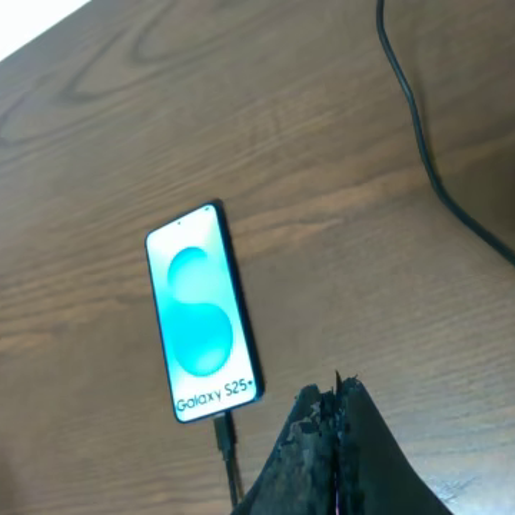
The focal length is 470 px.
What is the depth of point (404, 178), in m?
0.324
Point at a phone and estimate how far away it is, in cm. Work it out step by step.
Pixel: (202, 316)
Opposite edges: (180, 217), (221, 411)
Size in the image = √((221 − 180)² + (411 − 217)²) = 198 px
Physical size ≈ 15.6 cm
Depth = focal length × physical size ÷ size in the image = 470 × 15.6 ÷ 198 = 37.0 cm
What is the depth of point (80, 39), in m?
0.494
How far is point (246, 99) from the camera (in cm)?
39.2
